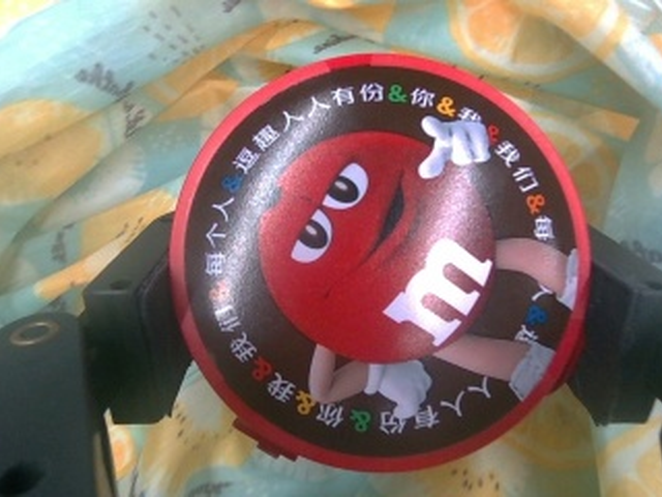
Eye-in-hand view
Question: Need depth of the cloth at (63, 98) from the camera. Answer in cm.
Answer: approximately 10.8 cm

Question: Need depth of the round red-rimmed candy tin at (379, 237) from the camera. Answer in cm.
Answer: approximately 7.9 cm

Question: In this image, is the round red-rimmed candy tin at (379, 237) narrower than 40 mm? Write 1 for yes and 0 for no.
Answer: 0

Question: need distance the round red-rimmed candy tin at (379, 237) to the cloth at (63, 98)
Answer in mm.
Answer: approximately 86 mm

